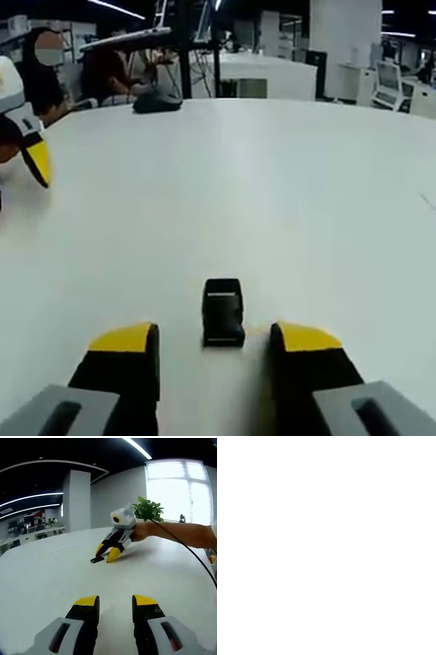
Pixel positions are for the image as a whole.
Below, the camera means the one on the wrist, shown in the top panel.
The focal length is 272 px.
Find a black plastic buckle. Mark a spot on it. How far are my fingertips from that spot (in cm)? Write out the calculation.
Where the fingertips would meet: pixel (240, 322), depth ≈ 12.8 cm
Black plastic buckle: pixel (222, 312), depth ≈ 12.3 cm
Forward = object depth − fingertip depth = 12.3 − 12.8 = -0.5 cm
Right of the fingertips ≈ -0.9 cm
Down from the fingertips ≈ -0.7 cm
Total distance = √(forward² + right² + down²) = √((-0.5)² + (-0.9)² + (-0.7)²) = 1.2 cm
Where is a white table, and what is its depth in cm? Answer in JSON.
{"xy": [347, 212], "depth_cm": 20.7}
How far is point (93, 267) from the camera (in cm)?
16.4
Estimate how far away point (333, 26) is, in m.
3.38
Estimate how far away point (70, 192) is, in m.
0.25
